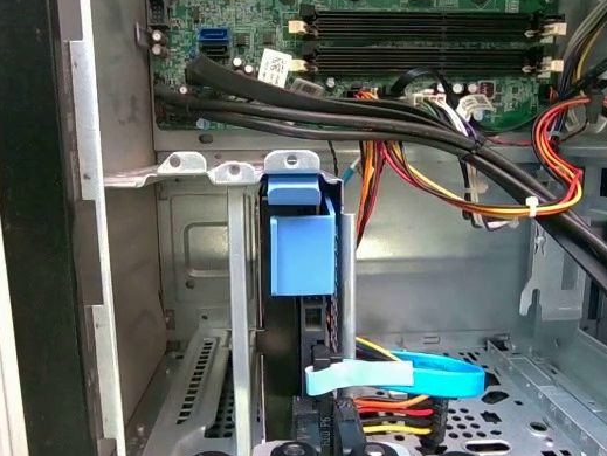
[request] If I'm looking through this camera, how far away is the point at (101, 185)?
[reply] 13.3 cm.
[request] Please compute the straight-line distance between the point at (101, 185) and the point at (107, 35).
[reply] 10.9 cm.
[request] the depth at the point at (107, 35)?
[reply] 20.6 cm.
